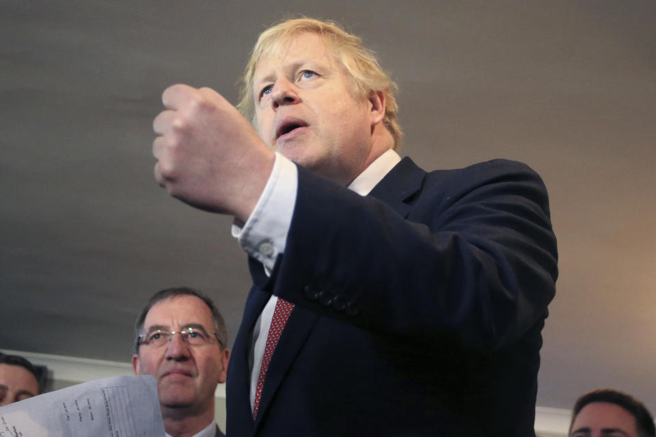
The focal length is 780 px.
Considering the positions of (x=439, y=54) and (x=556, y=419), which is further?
(x=556, y=419)

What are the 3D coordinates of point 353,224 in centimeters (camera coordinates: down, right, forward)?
(0, 2, 61)

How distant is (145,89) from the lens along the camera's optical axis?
3498 millimetres

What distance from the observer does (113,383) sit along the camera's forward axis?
1.03m

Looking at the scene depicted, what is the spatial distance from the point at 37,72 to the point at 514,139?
2.20 meters

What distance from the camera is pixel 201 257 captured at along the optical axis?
5250mm

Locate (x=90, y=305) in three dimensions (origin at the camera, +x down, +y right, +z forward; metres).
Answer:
(0.69, -1.87, 6.18)

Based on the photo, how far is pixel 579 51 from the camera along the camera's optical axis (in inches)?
123

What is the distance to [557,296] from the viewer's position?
5555mm

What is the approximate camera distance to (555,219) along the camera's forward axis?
453cm

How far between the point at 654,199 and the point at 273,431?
12.7 ft

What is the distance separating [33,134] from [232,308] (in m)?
2.50

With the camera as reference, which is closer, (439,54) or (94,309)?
(439,54)

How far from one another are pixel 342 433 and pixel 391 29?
8.17 feet

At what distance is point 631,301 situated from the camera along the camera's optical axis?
5.48m

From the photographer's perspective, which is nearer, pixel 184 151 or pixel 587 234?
pixel 184 151

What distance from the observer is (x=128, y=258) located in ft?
17.5

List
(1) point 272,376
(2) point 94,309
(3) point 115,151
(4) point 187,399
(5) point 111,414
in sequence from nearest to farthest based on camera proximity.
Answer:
1. (1) point 272,376
2. (5) point 111,414
3. (4) point 187,399
4. (3) point 115,151
5. (2) point 94,309

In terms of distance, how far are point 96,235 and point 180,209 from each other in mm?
746

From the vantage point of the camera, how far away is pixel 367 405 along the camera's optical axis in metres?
0.76

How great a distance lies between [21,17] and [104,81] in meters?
0.47

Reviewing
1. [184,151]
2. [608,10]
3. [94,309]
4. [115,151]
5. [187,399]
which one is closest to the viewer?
[184,151]

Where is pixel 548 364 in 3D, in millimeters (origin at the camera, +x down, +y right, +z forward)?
(1240, 1873, 6652)
